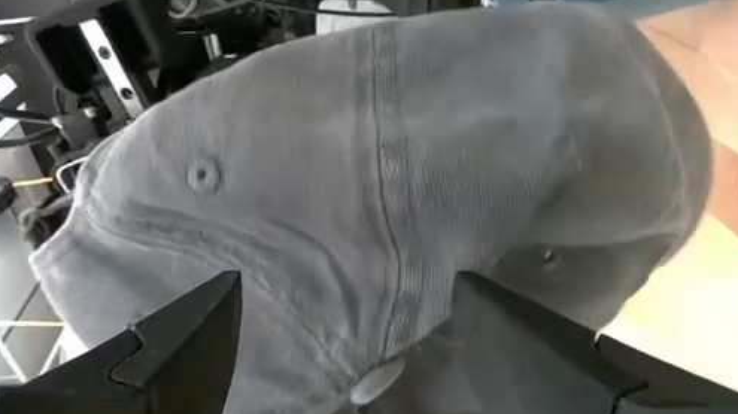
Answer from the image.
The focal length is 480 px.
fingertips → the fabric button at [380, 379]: 25 millimetres
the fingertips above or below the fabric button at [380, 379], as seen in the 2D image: above
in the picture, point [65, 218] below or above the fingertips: above
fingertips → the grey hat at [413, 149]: 35 millimetres
